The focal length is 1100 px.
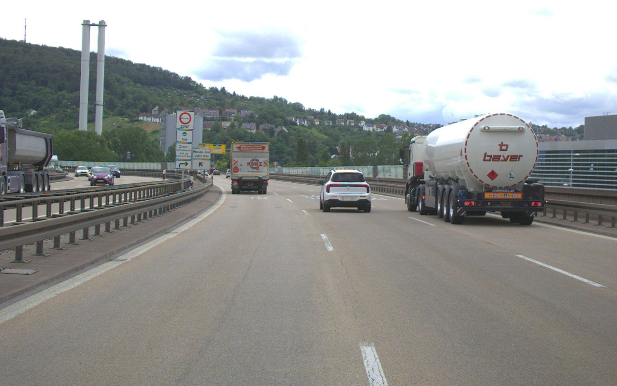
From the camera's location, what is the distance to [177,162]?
49.2 metres

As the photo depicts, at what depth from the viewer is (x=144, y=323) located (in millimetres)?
11116

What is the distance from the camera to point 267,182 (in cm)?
7450

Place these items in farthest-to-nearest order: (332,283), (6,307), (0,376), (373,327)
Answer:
(332,283) → (6,307) → (373,327) → (0,376)

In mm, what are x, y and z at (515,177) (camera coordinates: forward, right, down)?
(31979, 6061, -327)

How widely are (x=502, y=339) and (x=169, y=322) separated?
3.37 m

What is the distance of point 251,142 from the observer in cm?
7356

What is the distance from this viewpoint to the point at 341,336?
34.2ft

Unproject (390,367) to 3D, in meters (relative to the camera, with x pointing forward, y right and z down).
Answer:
(8.83, 0.67, 1.42)

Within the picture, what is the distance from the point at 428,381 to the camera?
8.22 m

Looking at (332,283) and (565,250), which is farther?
(565,250)

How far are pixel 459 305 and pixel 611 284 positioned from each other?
393 cm

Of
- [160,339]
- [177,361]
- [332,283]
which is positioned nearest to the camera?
[177,361]

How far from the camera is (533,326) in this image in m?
11.3

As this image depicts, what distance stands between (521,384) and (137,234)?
17049mm

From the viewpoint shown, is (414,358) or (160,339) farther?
(160,339)

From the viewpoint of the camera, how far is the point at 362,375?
8.43 meters

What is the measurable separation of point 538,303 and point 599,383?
17.0ft

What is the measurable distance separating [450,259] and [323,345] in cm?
1041

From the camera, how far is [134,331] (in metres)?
10.6

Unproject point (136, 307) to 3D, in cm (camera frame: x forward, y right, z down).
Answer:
(1239, -191, 132)

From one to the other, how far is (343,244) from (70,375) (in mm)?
15771

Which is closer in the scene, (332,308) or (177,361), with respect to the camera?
(177,361)
